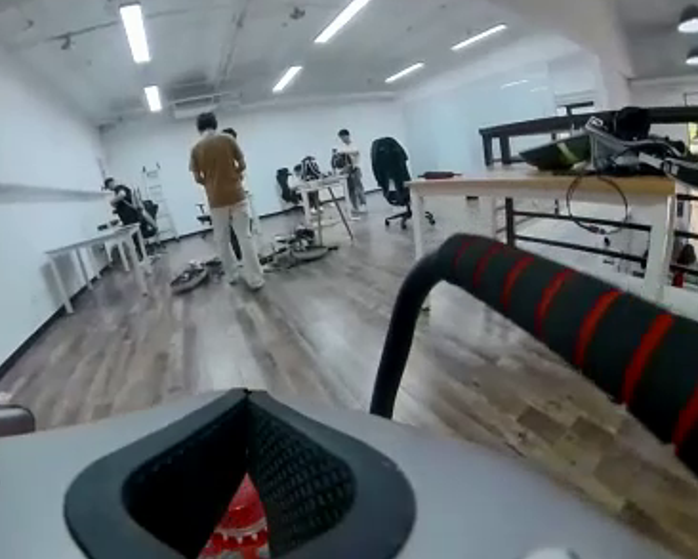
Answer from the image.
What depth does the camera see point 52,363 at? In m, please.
around 1.278 m
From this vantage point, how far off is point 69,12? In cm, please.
around 118.5 cm
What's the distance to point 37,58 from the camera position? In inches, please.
around 56.0 in
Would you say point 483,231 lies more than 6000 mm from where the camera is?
no
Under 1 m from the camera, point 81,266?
no
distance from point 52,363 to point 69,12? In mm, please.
around 3389 mm
